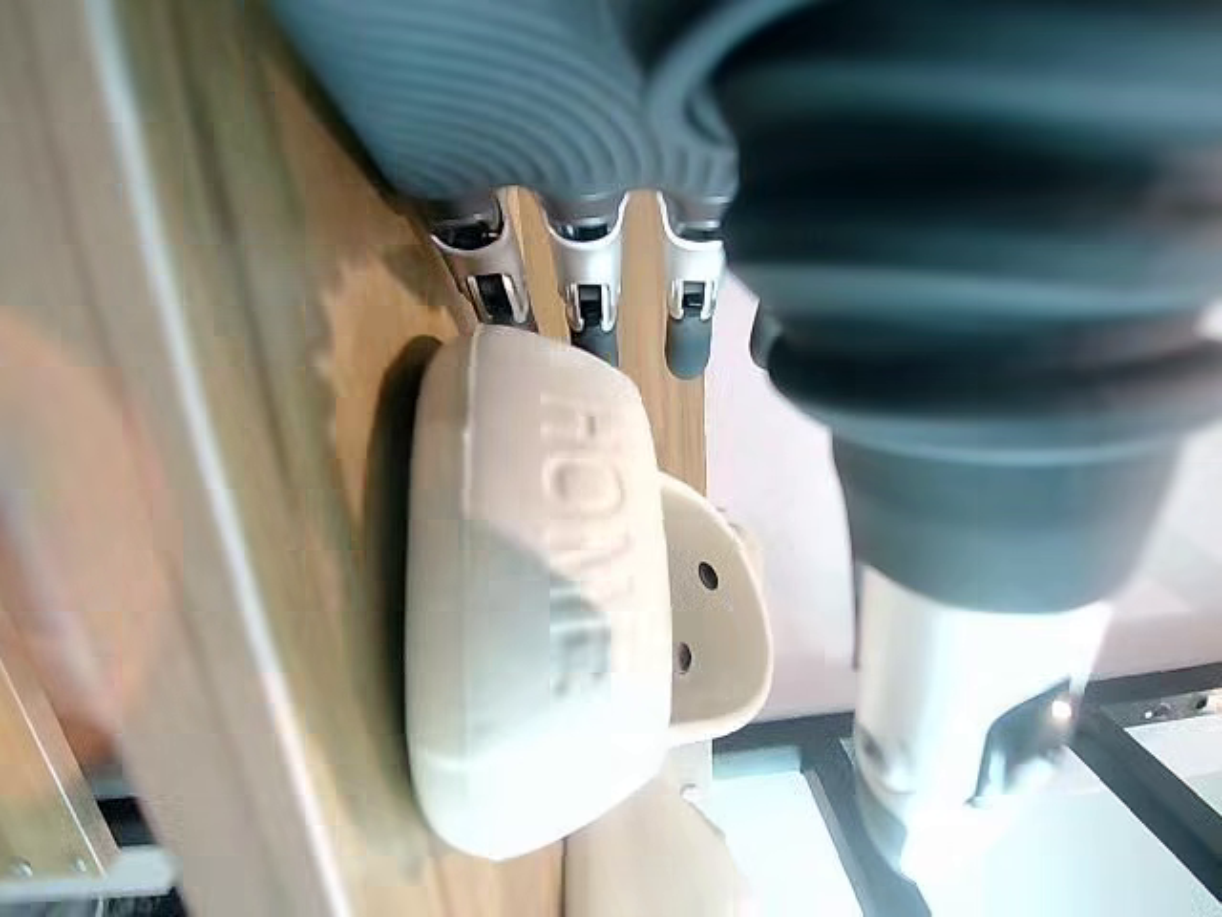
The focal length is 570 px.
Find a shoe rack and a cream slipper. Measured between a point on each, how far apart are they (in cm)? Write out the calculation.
Shoe rack: at (210, 421), depth ≈ 5.3 cm
Cream slipper: at (537, 629), depth ≈ 7.2 cm
Offset in the image plane ≈ 3.6 cm
Depth offset = 7.2 - 5.3 = 1.9 cm
Distance = √(offset in the image plane² + depth offset²) = √(3.6² + 1.9²) = 4.1 cm
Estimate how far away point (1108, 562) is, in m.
0.062
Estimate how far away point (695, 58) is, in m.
0.055
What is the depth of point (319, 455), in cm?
6.4
